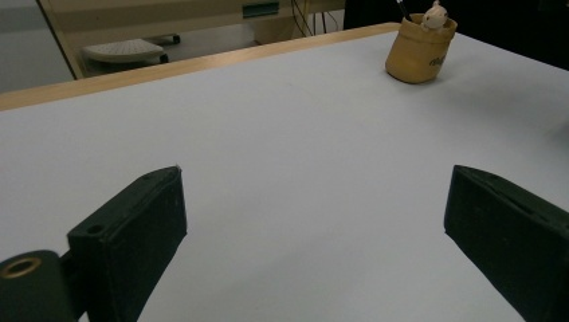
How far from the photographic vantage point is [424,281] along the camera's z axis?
200 mm

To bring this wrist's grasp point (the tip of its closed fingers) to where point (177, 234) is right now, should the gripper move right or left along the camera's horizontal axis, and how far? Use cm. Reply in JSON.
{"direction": "left", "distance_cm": 4.3}

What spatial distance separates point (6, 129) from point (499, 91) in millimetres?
621

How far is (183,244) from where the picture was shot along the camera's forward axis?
21.3cm

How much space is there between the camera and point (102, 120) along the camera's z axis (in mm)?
325

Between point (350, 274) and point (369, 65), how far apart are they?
1.207 feet

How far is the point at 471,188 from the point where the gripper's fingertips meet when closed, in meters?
0.054

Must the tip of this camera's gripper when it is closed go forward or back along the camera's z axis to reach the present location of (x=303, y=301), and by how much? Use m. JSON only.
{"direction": "forward", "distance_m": 0.074}

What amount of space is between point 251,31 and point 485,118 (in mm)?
2171

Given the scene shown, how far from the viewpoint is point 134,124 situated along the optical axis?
0.322 meters

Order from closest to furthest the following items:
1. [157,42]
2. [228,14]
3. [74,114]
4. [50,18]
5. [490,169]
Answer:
[490,169] < [74,114] < [50,18] < [228,14] < [157,42]

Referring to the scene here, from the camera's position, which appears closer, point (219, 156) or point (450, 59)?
point (219, 156)

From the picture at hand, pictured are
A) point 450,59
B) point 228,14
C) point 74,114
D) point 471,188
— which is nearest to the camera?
point 471,188

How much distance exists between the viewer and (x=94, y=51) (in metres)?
1.652

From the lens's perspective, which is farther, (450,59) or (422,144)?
(450,59)

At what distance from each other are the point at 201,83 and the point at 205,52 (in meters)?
1.734

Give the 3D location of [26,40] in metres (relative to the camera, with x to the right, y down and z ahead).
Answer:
(-0.959, -0.446, 1.074)

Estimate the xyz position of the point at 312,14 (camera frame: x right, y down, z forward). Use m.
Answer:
(0.154, -0.839, 1.654)

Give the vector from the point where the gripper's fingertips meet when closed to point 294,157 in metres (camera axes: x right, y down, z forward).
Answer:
(0.000, -0.011, 0.179)

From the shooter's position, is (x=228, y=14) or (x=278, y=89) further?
(x=228, y=14)

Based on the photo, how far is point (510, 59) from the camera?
0.515m

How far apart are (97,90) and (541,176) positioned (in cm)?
54.8

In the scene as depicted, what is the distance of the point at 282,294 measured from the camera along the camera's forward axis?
18.9 centimetres

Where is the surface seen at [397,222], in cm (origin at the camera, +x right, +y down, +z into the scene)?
(9.2, 5.0, 23.8)

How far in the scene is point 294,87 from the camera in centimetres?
40.0

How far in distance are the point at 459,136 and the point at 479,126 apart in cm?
4.0

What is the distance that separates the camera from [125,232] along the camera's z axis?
64 millimetres
